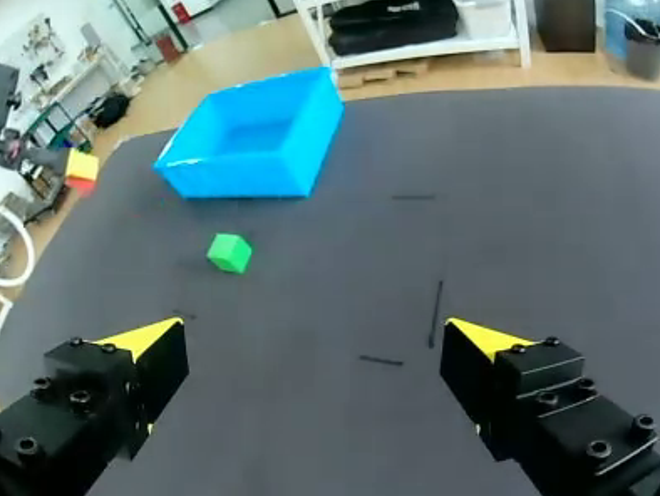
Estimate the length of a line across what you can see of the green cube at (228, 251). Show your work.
Physical size ≈ 4.6 cm
Edge pixels: (211, 243), (249, 262)
Apparent size = sqrt((249 - 211)^2 + (262 - 243)^2) = 42 px
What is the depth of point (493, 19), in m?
1.428
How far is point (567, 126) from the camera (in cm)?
32.4
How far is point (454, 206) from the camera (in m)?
0.321
